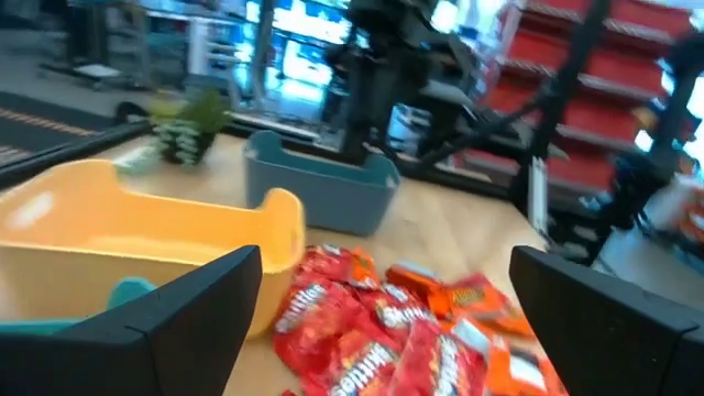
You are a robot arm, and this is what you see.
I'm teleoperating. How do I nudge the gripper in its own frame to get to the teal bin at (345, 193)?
2.2 centimetres to the left / 8.3 centimetres down / 31.6 centimetres forward

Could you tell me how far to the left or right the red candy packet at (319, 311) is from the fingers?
4.1 centimetres to the left

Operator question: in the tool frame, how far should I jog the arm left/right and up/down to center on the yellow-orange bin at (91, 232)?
25.6 centimetres to the left / 8.3 centimetres down

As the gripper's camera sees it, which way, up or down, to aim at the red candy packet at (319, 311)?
down

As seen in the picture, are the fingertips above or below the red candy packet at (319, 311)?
above

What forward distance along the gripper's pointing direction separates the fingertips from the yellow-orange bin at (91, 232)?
20.1 centimetres

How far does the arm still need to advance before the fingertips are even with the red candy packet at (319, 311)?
15.4 centimetres

